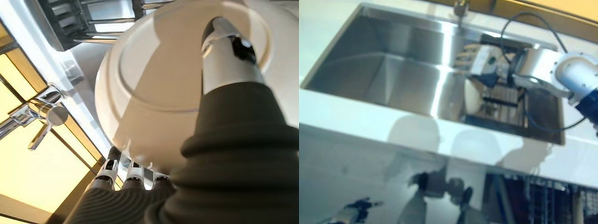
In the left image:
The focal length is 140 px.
Operator: which of the spot at (55, 26) and the spot at (70, 90) does the camera see from farther away
Robot: the spot at (70, 90)
Operator: distance camera the spot at (105, 26)
Use inches.
Robot: about 9.8 in
Operator: distance from camera to the spot at (70, 68) in inches?
Robot: about 11.2 in
Operator: Estimate how far from the lens the spot at (42, 106) is. Use inches.
Robot: about 10.5 in
Operator: Any idea how far the spot at (105, 26) is from the spot at (42, 106) in inches?
Robot: about 7.3 in
Operator: what depth is the spot at (38, 111) at
Use inches.
Robot: about 10.6 in
